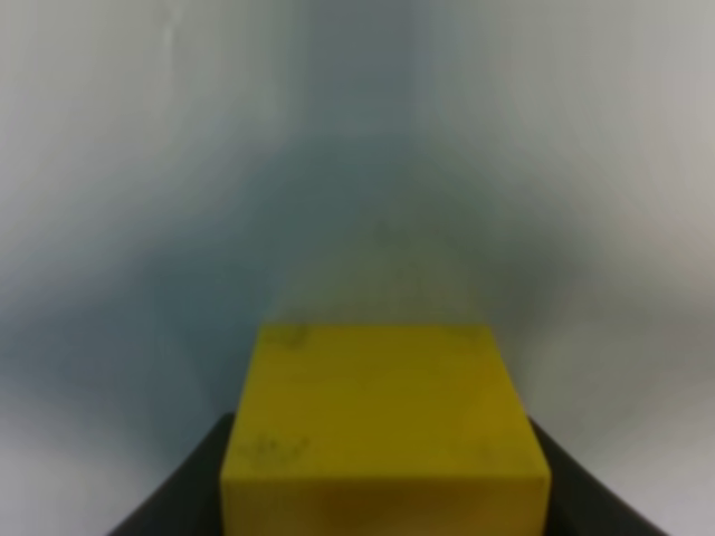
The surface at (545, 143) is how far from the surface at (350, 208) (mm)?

Estimated: 34 mm.

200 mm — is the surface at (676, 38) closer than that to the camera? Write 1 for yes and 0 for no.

1

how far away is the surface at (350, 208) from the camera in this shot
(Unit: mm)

That's 117 mm.

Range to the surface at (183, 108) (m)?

It's about 0.111 m away.

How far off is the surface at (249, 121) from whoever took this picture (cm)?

Roughly 11.2 cm from the viewpoint.

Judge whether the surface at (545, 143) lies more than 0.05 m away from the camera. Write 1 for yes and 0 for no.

1

